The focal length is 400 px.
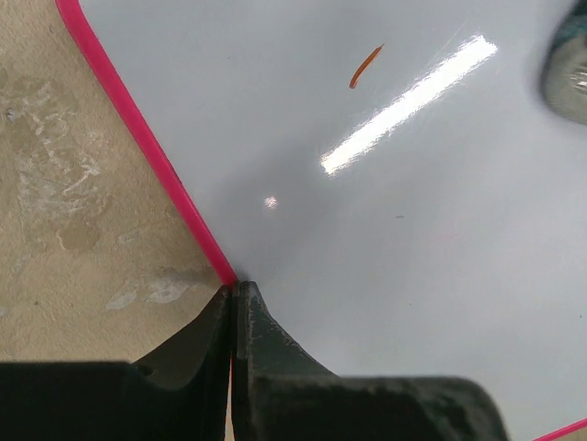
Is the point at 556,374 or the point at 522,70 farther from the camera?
the point at 556,374

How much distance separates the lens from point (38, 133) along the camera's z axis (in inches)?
4.42

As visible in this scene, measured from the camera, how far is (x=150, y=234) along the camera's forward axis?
0.438 ft

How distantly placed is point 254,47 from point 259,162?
0.034 meters

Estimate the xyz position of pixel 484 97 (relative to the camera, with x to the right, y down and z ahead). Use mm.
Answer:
(62, -40, 136)

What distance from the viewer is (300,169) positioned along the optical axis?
0.133 meters

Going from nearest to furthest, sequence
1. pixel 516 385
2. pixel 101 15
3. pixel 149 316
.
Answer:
1. pixel 101 15
2. pixel 149 316
3. pixel 516 385

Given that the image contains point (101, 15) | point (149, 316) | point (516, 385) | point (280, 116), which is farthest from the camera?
point (516, 385)

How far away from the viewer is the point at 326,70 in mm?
121

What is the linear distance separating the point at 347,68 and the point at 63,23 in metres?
0.080

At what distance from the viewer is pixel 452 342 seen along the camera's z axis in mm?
185

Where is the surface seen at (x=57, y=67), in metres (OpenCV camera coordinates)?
(-0.065, -0.042, 0.106)

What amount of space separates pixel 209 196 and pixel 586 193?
0.143m

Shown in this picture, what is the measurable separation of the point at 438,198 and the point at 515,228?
0.127 feet

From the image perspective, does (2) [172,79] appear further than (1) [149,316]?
No

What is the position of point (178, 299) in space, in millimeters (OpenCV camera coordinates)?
(-43, 29, 147)

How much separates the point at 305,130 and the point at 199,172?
0.036 m

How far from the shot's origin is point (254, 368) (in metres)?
0.077

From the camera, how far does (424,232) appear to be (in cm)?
15.5

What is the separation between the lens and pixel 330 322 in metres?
0.165

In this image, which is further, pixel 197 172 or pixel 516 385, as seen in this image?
pixel 516 385

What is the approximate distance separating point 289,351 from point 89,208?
0.082 m

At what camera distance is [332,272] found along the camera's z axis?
154 millimetres
